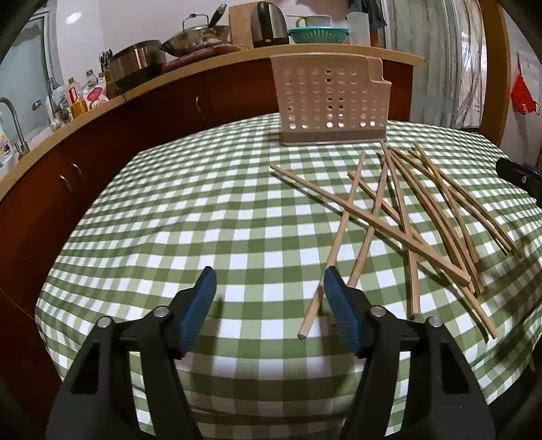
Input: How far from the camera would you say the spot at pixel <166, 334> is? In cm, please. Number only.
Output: 6.4
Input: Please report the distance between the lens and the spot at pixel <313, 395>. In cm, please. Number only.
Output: 8.6
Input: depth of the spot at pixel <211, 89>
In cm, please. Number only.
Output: 59.2
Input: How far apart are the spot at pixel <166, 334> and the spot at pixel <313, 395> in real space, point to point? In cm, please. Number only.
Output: 8.9
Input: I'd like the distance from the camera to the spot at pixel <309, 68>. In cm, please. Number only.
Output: 22.7
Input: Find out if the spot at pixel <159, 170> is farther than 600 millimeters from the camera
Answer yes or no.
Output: No
